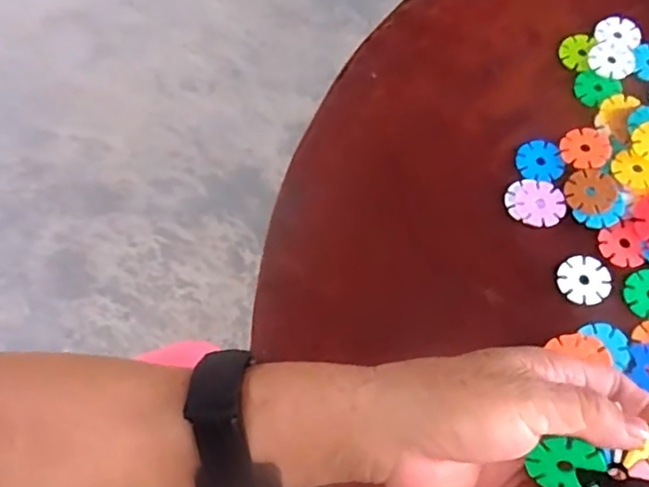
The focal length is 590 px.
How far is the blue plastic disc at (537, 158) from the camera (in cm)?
39.7
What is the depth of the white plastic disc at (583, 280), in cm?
36.2
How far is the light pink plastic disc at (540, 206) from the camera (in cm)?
38.3
